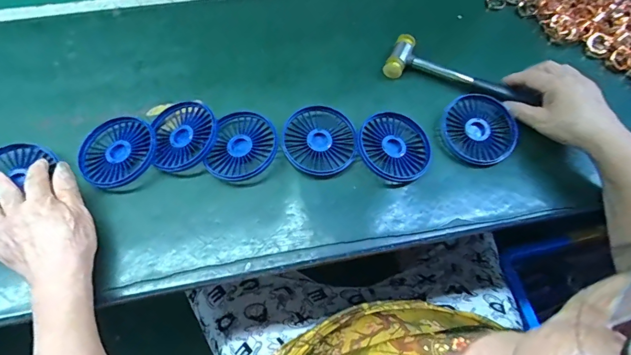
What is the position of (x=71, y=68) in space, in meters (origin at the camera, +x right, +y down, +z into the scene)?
(-0.313, -0.140, 0.477)

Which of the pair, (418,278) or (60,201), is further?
(418,278)

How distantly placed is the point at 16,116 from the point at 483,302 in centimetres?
68.0

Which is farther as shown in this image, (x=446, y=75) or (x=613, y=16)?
(x=613, y=16)

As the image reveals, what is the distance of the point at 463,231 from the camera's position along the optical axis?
40.7 cm

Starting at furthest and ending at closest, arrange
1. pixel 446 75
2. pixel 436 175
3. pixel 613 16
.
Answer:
pixel 613 16
pixel 446 75
pixel 436 175

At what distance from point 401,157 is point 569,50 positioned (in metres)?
0.313

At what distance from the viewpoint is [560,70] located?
0.424 meters

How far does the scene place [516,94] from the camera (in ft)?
1.489

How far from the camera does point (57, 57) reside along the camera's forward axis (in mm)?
486

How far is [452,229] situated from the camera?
409 mm

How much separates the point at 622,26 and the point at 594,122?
25.2 cm

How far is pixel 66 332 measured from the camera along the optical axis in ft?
1.033

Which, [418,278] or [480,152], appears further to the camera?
[418,278]

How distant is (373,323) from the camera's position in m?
0.411

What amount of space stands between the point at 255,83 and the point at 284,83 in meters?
0.037

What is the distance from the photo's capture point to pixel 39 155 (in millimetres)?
420

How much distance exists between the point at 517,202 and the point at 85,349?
1.496 ft

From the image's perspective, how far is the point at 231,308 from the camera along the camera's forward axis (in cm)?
54.5

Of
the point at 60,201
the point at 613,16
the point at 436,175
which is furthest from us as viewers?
the point at 613,16

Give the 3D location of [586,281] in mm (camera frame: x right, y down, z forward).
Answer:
(539, 207, 740)

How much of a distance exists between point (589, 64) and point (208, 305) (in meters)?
0.643

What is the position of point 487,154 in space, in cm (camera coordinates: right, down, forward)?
(20.3, -2.7, 44.0)
